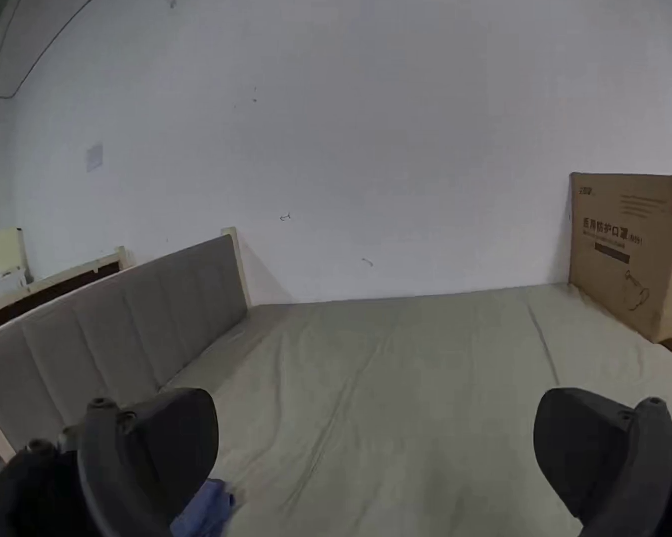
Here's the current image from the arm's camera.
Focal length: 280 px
farther from lens, the spot at 271,427 or the spot at 410,482 - the spot at 271,427
farther from lens, the spot at 172,343 or the spot at 245,303 - the spot at 245,303
farther from lens, the spot at 253,86 or the spot at 565,309 - the spot at 253,86
the spot at 450,123 distance to camera - 93.5 cm
